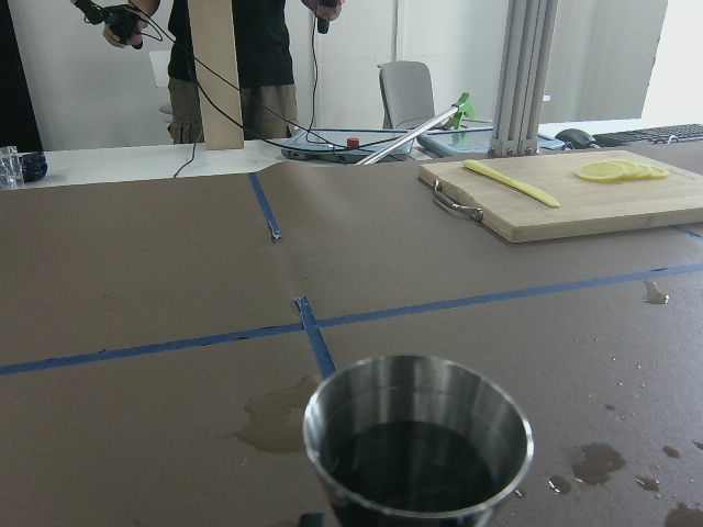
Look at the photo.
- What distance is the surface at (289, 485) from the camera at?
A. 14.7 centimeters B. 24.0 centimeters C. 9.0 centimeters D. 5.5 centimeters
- B.
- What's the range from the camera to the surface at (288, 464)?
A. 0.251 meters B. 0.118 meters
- A.
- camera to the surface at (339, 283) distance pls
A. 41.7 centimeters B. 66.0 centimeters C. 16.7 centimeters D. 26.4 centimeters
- A.
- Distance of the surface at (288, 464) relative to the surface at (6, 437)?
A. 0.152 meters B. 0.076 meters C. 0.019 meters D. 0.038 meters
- A.
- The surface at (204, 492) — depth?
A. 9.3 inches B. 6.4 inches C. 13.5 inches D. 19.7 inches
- A.
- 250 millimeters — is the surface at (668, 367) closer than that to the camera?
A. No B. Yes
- A.
